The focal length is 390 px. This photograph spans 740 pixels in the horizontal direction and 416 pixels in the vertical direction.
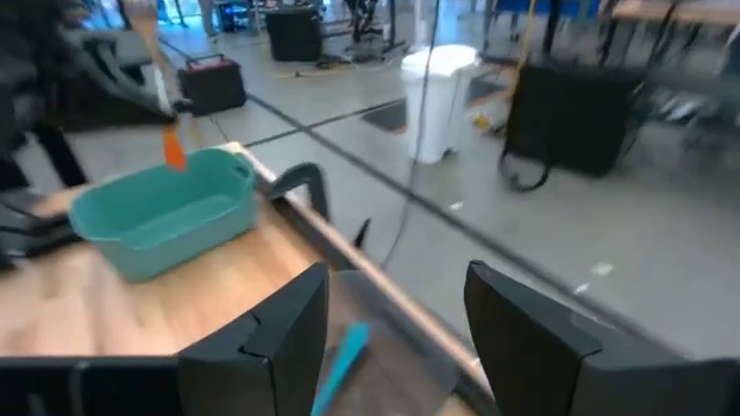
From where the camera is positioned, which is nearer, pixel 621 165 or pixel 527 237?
pixel 527 237

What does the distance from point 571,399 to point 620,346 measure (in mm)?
12

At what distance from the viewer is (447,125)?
2263mm

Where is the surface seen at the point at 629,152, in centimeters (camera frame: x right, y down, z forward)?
(158.4, -33.7, 235.7)

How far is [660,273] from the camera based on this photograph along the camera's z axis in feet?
5.041

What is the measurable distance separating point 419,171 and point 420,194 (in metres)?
0.254

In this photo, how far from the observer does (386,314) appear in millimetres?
345

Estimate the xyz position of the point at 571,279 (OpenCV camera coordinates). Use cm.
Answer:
(80.2, 28.7, 153.6)

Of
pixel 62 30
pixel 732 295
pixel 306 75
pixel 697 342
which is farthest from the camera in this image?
pixel 306 75

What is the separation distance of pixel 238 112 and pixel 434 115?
1854 mm

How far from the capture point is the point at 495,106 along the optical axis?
10.145ft

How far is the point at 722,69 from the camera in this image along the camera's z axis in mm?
1930

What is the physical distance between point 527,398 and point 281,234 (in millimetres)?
467

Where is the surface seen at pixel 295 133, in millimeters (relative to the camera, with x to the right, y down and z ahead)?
(-546, -544, 2829)

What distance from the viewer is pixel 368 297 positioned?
33.7 cm

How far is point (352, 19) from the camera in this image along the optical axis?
4.621 meters

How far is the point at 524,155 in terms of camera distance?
221.2 cm

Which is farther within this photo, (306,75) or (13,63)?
(306,75)

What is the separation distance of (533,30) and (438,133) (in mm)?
2461

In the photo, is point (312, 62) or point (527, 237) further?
point (312, 62)

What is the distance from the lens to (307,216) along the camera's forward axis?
519 millimetres

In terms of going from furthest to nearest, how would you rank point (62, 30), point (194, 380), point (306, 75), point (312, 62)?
point (312, 62), point (306, 75), point (62, 30), point (194, 380)

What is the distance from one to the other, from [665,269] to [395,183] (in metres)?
1.292
